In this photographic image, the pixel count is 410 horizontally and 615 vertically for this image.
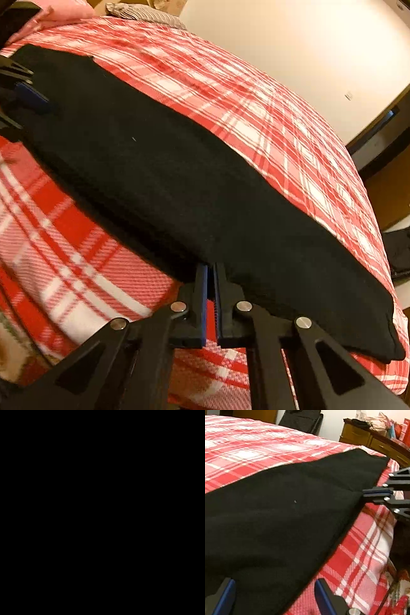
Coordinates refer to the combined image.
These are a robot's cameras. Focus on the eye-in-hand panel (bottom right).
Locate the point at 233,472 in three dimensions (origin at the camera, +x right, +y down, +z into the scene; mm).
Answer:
(-122, -72, 246)

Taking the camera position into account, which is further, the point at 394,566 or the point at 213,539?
the point at 394,566

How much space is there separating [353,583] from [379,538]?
10.7 cm

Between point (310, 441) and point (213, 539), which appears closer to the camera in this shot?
point (213, 539)

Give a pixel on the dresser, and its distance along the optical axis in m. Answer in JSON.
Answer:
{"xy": [377, 438], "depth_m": 1.438}

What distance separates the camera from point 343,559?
0.604 feet

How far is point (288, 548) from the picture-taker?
0.151 meters

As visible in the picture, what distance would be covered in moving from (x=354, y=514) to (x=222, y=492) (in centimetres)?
19.5

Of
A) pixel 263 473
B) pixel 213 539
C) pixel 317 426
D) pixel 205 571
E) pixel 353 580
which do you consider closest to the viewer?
pixel 205 571

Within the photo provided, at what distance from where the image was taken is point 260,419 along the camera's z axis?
235.0 centimetres

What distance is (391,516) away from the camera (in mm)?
283

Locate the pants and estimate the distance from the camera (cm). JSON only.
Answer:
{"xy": [232, 524], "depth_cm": 14.4}

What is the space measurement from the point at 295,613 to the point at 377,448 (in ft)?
5.752

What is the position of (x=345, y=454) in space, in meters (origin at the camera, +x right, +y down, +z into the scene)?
(0.106, -0.156, 0.404)

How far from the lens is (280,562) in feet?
0.446

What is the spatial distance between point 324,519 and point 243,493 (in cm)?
10.7

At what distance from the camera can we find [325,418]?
6.850ft

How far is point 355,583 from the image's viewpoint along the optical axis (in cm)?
16.7

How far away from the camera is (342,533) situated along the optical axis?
0.692ft
